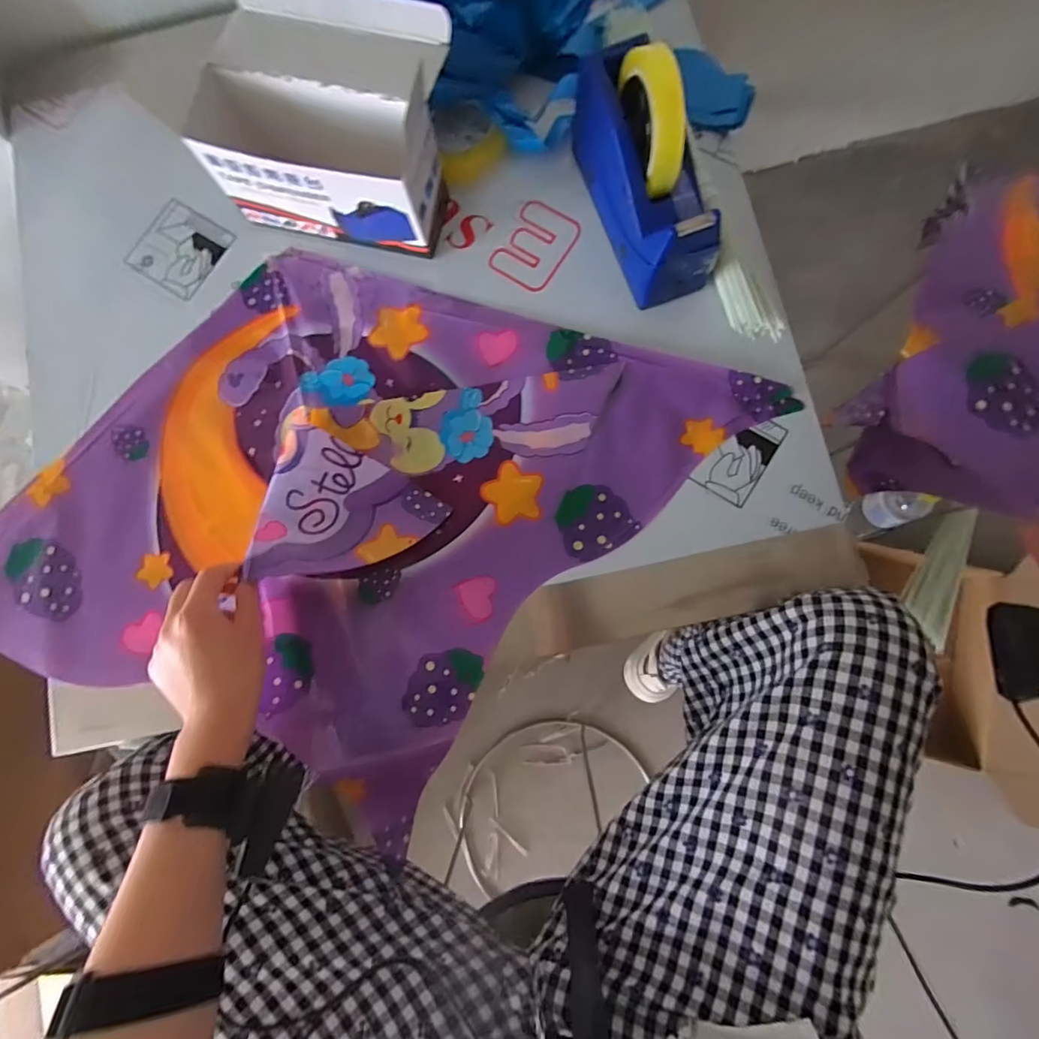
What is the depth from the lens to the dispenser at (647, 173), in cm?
43.8
